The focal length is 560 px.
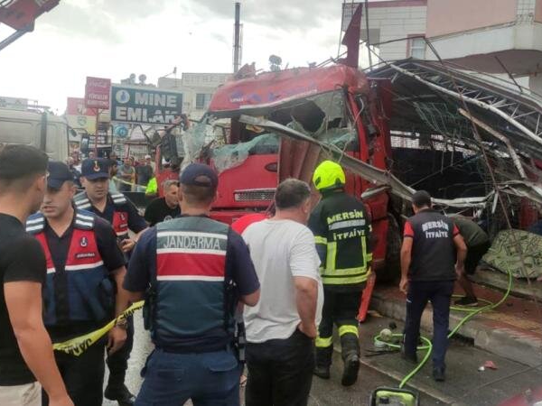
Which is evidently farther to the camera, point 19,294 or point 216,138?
point 216,138

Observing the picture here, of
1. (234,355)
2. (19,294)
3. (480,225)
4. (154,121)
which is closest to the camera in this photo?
(19,294)

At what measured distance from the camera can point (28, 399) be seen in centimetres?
224

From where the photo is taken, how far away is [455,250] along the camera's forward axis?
17.9ft

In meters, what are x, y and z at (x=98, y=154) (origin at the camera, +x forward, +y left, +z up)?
(19.27, 5.81, 1.64)

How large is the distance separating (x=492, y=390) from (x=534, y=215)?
4.67 m

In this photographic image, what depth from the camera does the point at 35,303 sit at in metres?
2.09

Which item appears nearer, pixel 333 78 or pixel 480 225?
pixel 333 78

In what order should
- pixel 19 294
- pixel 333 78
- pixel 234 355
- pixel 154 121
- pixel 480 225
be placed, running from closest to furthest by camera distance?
pixel 19 294 → pixel 234 355 → pixel 333 78 → pixel 480 225 → pixel 154 121

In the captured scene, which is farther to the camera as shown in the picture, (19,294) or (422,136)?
(422,136)

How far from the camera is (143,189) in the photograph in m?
17.5

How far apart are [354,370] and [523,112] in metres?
3.99

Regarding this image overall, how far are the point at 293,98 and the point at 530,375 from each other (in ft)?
14.1

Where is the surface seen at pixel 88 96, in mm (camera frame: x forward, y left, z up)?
(19520, 6248, 3667)

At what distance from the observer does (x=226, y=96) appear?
8.15 meters

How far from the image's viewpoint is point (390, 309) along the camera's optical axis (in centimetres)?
686

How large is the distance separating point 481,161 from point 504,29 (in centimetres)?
242

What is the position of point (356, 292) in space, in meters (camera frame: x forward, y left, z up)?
(4.83, -0.74, -0.78)

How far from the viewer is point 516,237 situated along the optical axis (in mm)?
7803

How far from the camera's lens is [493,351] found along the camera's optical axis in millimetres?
5485

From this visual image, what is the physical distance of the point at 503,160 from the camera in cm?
691

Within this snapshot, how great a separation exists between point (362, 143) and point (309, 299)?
163 inches

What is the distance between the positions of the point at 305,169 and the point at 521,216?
3941 millimetres
